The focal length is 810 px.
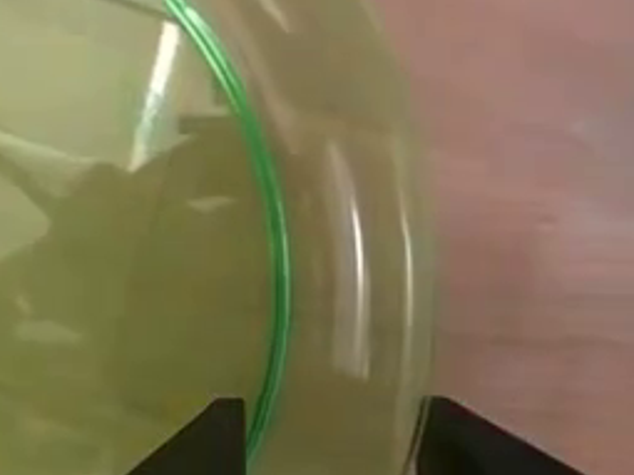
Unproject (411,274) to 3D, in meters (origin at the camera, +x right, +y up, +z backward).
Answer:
(0.012, -0.005, -0.111)

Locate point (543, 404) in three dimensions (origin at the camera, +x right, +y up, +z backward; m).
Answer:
(0.031, -0.023, -0.113)

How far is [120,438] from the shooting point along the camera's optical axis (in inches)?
4.34

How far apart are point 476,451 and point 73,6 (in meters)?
0.075

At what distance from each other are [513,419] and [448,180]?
34 mm

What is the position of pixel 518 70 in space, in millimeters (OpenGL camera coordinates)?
(26, 21, -109)

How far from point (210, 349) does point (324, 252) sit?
0.021 meters

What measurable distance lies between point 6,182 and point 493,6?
0.069 meters

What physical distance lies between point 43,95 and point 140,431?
0.048 metres

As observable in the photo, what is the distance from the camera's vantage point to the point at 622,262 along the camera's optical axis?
4.39 inches

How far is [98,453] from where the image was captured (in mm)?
110

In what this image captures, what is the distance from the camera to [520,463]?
84mm

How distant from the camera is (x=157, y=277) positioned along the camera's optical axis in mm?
109

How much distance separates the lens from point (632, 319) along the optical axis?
112 millimetres

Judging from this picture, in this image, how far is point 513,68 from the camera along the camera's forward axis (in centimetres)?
10.9

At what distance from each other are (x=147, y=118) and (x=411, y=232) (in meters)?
0.039

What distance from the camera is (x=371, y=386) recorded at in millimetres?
111

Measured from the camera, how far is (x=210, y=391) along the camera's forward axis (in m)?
0.110
